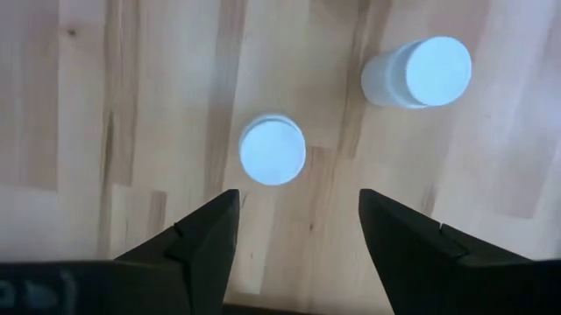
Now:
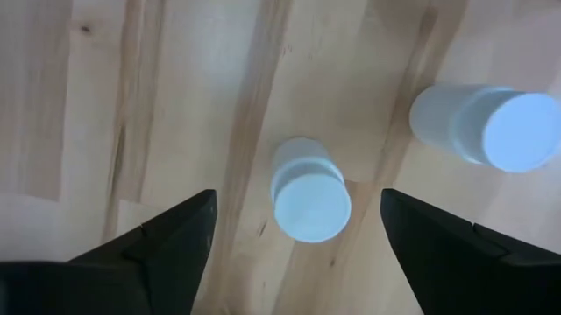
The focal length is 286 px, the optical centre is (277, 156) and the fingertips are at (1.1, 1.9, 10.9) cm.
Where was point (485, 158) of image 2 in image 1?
[412, 97]
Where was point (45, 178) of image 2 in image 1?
[42, 171]
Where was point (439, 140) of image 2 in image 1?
[381, 94]
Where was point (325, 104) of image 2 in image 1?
[287, 80]
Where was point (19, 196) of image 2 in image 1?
[19, 189]
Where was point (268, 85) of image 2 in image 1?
[235, 68]
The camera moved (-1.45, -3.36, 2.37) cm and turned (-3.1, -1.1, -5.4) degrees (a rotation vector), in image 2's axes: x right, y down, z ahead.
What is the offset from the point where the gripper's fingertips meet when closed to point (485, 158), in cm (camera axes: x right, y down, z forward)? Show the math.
Same point in image 1: (412, 97)
Lens distortion: small
Without the rotation = (412, 97) rotated by (3.1, 1.1, 5.4) degrees = (426, 94)
Shift in y = 94 − 158 = -64 px
Pixels from centre = 94 − 156 = -62 px
Depth = (focal length × move down − pixels from centre × move ahead) / shift = (286 × (-3.36) − (-62) × 2.37) / (-64) = (-960.96 − (-146.94)) / (-64) = -814.02 / (-64) = 12.7 cm
Right of the camera = (x − centre x) × depth / focal length = (485 − 277) × 12.7 / 286 = 9.2 cm
Down from the camera = (y − centre y) × depth / focal length = (158 − 156) × 12.7 / 286 = 0.1 cm
Offset = (right, down, depth) − fingertips = (9.2, 0.1, 12.7) − (1.1, 1.9, 10.9) = (8.1, -1.8, 1.8) cm
Would closing now pinch that exact spot? no
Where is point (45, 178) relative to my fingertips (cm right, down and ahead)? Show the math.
Same point in image 1: (42, 171)
Lens distortion: small
Without the rotation = (42, 171) rotated by (3.1, 1.1, 5.4) degrees = (51, 134)
Shift in y = 134 − 178 = -44 px
Pixels from centre = 134 − 156 = -22 px
Depth = (focal length × move down − pixels from centre × move ahead) / shift = (286 × (-3.36) − (-22) × 2.37) / (-44) = (-960.96 − (-52.14)) / (-44) = -908.82 / (-44) = 20.7 cm
Right of the camera ≈ -17.1 cm
Down from the camera ≈ 1.6 cm
Offset = (right, down, depth) − fingertips = (-17.1, 1.6, 20.7) − (1.1, 1.9, 10.9) = (-18.2, -0.3, 9.8) cm
Would closing now pinch that exact spot? no
